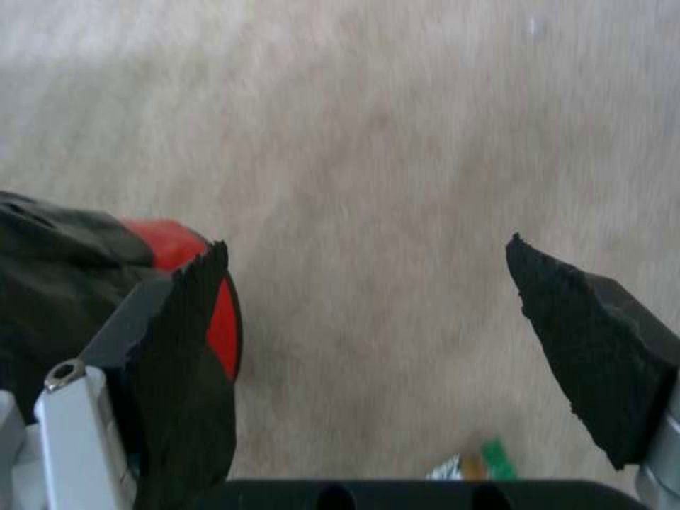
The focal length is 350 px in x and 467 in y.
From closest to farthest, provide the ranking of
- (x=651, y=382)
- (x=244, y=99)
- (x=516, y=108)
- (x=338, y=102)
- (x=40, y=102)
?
(x=651, y=382) < (x=516, y=108) < (x=338, y=102) < (x=244, y=99) < (x=40, y=102)

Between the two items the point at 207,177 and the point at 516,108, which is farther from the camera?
the point at 207,177

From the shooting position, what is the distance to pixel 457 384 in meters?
0.358

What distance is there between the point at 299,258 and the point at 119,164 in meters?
0.546

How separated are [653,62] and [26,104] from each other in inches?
63.48

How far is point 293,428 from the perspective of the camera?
0.420 meters

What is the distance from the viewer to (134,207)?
27.41 inches

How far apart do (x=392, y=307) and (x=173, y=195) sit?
18.44 inches

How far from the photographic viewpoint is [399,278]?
420 millimetres

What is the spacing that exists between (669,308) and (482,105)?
25.0 cm

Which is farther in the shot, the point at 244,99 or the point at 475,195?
the point at 244,99

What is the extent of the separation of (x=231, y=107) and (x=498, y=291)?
534 millimetres

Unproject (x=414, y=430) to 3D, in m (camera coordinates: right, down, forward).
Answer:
(0.080, 0.136, 0.363)

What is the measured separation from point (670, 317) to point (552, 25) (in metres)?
0.292

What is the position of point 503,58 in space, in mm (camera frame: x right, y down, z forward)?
(215, -196, 446)

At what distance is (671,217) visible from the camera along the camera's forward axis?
323 millimetres

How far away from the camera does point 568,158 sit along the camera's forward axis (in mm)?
377

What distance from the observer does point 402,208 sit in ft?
1.459

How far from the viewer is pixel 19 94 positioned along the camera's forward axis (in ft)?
4.001

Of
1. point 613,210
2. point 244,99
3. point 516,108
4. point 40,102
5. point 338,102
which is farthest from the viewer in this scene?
point 40,102

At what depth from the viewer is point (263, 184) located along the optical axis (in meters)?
0.565

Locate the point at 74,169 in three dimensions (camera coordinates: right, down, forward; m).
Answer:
(-0.665, -0.168, 0.866)

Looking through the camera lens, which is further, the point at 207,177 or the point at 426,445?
the point at 207,177
